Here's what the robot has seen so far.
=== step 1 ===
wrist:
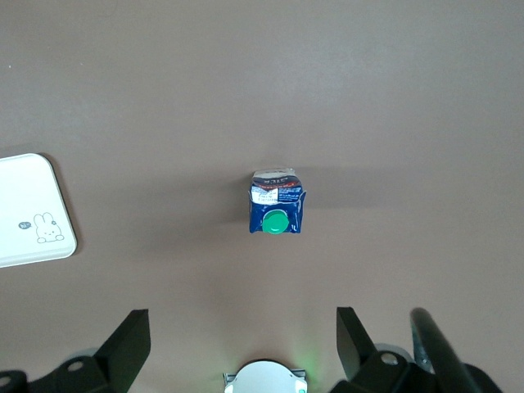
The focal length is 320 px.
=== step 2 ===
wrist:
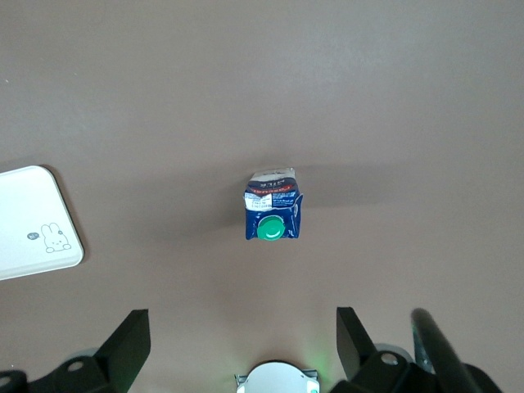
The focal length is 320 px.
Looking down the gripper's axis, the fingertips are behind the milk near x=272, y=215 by 232 mm.
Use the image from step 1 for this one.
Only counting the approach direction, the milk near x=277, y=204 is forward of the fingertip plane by 245 mm.
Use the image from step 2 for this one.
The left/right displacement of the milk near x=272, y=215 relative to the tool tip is 24 mm to the right.
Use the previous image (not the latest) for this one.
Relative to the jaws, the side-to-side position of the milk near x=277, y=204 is 30 mm to the right.
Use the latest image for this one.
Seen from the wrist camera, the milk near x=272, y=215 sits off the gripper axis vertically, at 11 mm up.
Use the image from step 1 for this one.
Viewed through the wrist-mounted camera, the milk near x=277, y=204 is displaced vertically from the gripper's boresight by 22 mm up.
